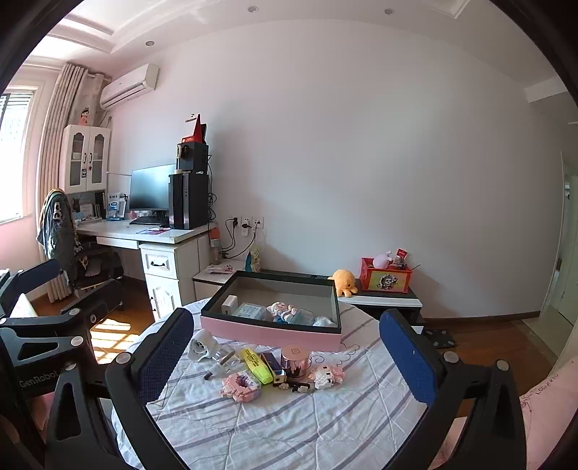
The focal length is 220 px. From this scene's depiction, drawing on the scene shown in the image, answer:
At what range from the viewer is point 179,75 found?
1397mm

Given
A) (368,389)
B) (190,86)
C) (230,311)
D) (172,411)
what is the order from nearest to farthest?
1. (172,411)
2. (368,389)
3. (230,311)
4. (190,86)

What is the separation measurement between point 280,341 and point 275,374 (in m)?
0.10

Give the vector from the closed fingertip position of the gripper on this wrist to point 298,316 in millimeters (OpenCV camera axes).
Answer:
(26, 97, 291)

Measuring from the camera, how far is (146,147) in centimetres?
159.8

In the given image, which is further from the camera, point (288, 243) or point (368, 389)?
point (288, 243)

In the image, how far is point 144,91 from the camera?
4.718 feet

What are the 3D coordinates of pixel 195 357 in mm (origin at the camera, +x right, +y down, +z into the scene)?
(-160, 195, 341)

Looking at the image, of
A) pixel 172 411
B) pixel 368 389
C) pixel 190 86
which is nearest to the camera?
pixel 172 411

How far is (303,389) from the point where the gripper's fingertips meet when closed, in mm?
240

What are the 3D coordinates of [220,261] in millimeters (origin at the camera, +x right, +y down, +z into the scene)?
(-472, 102, 1585)

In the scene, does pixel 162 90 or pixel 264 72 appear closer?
pixel 264 72

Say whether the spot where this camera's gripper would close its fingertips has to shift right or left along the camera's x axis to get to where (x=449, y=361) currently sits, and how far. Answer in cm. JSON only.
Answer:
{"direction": "right", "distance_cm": 6.0}

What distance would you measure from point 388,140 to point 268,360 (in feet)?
5.04

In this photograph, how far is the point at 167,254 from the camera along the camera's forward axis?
3.769ft

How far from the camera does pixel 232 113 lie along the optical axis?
1427 mm

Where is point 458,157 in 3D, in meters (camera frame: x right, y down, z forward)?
(1.334, -0.690, 1.211)

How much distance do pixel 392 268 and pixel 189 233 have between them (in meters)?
1.30

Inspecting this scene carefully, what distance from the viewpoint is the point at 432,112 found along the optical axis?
1.17 m

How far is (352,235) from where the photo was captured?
1.49 meters

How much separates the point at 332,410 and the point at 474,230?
6.003ft

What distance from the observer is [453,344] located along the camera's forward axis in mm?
1229

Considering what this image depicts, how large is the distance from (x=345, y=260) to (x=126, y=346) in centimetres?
167.0

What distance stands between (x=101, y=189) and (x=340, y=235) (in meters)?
2.42

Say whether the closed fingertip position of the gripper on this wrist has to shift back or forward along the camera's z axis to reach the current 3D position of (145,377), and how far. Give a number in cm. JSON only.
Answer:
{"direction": "back", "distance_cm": 7.1}

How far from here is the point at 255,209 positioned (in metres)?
1.56
